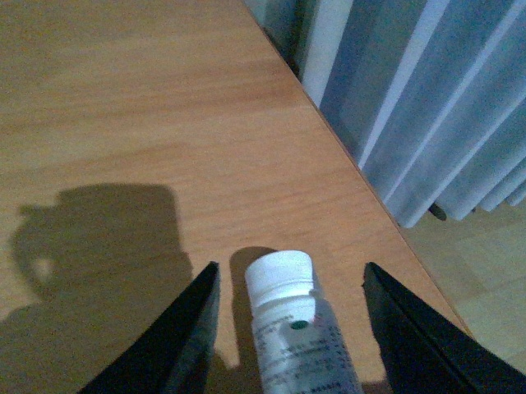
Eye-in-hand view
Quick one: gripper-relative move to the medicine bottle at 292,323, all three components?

You'd move 0.1 cm to the right, 1.6 cm down and 0.5 cm back.

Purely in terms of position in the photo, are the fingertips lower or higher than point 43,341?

The fingertips are higher in the photo.

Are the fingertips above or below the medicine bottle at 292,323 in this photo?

The fingertips appear above the medicine bottle at 292,323 in the photo.

